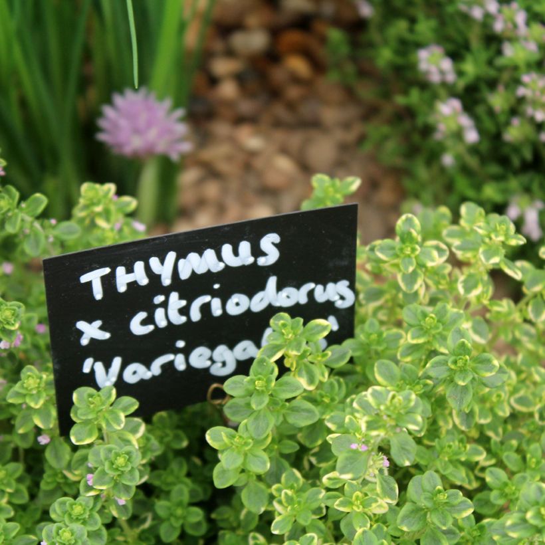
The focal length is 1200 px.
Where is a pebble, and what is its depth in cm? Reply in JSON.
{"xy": [250, 42], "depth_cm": 64.2}
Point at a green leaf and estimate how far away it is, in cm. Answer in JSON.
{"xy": [255, 496], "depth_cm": 35.1}
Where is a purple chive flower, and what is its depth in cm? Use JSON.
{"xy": [143, 126], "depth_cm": 50.4}
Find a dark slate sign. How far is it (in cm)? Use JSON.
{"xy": [195, 302], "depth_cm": 37.0}
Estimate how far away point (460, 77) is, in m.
0.52
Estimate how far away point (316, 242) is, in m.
0.37
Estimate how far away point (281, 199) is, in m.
0.59
